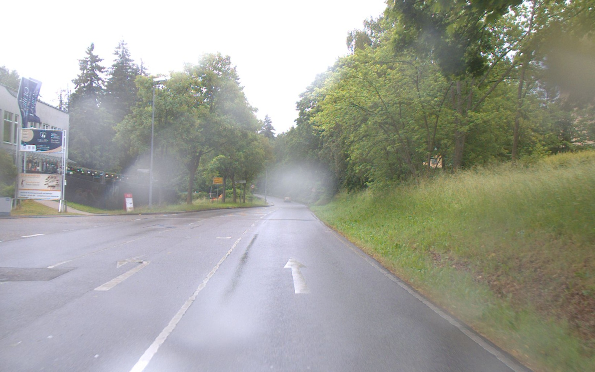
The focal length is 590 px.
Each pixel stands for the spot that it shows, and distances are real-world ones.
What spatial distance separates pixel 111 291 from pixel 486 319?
539 centimetres

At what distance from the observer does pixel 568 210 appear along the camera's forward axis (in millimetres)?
12693

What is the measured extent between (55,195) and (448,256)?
28.8 metres

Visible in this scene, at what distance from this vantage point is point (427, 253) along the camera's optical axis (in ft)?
47.3

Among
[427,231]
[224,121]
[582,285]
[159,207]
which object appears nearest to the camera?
[582,285]

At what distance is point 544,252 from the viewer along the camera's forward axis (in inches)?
466

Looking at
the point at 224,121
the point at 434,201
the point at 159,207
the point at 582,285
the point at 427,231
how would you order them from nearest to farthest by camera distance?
the point at 582,285 → the point at 427,231 → the point at 434,201 → the point at 159,207 → the point at 224,121

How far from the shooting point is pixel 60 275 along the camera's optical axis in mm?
10359

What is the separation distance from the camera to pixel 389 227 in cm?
2250

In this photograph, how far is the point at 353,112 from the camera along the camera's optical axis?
29938 millimetres

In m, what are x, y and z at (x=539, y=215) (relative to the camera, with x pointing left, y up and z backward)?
(-5.85, -0.67, -14.26)

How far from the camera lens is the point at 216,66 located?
52156 mm

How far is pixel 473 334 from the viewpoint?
20.9 ft

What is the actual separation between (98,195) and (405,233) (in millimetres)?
29251

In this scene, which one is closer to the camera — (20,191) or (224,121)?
(20,191)

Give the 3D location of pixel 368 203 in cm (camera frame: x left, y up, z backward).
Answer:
(-474, -107, -3899)

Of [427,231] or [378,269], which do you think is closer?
[378,269]

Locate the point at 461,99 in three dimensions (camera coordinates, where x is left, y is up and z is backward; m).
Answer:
(-9.03, 4.55, -32.41)

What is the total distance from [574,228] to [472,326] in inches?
269

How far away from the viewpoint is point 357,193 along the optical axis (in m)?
52.1

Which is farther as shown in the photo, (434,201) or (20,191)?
(20,191)

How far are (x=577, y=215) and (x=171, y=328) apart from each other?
9.90 m

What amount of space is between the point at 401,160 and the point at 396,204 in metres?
6.25
